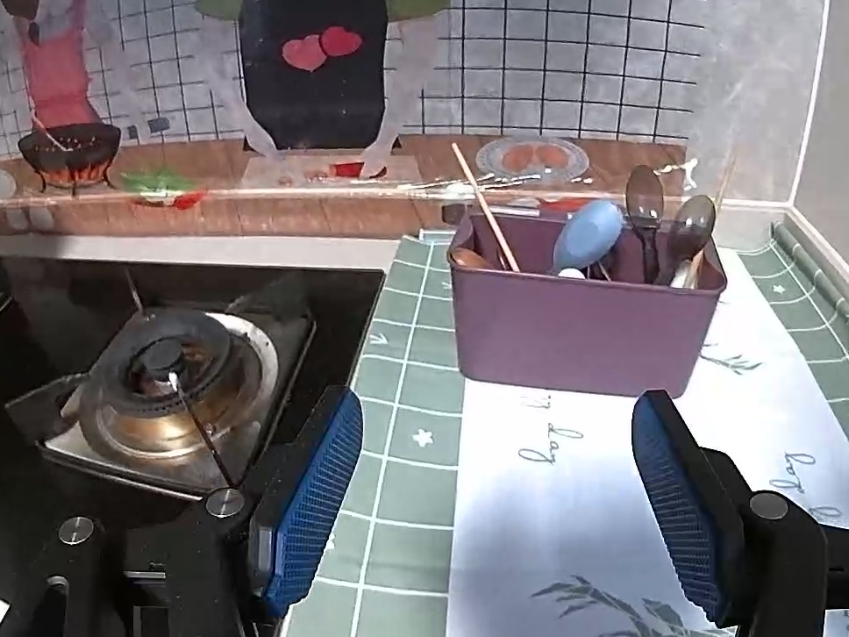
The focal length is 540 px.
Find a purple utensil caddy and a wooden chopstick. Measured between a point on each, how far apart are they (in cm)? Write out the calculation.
Purple utensil caddy: at (533, 328), depth ≈ 37.0 cm
Wooden chopstick: at (503, 245), depth ≈ 40.8 cm
Offset across the image ≈ 6.1 cm
Depth offset = 40.8 − 37.0 = 3.8 cm
Straight-line distance = √(offset across the image² + depth offset²) = √(6.1² + 3.8²) = 7.2 cm
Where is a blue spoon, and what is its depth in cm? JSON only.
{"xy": [587, 237], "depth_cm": 36.1}
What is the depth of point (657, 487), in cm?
9.9
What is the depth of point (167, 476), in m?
0.295
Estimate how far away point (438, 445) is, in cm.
35.3
